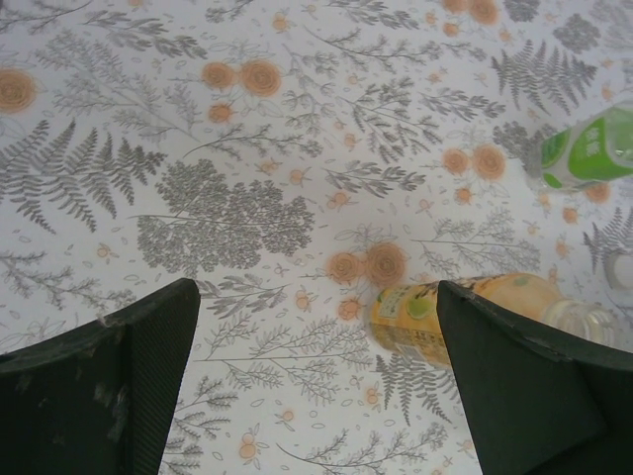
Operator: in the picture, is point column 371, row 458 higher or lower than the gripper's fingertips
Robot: Lower
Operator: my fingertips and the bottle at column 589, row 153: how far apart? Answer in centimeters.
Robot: About 34.6 centimeters
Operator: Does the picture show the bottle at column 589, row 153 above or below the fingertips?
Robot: Above
